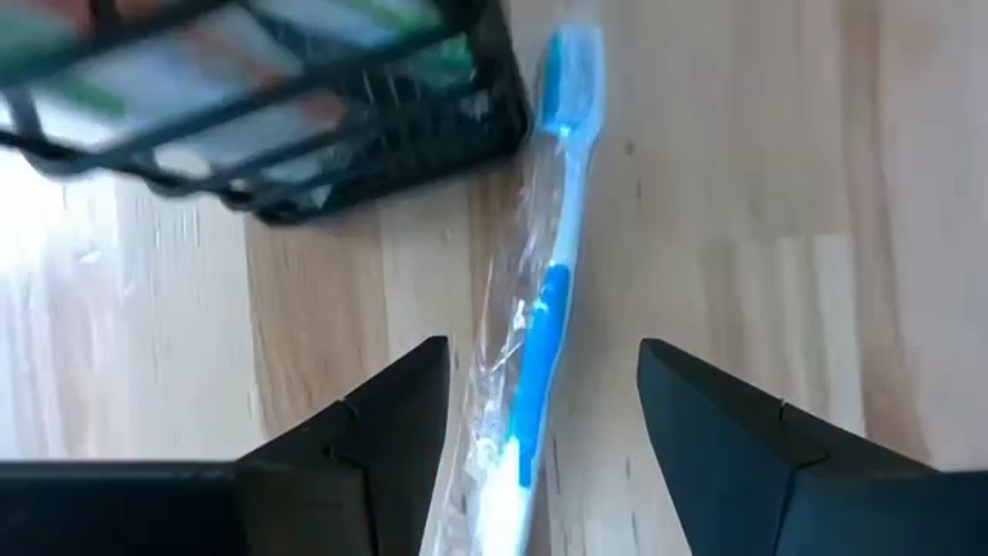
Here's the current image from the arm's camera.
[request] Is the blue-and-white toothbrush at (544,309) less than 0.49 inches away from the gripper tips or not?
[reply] No.
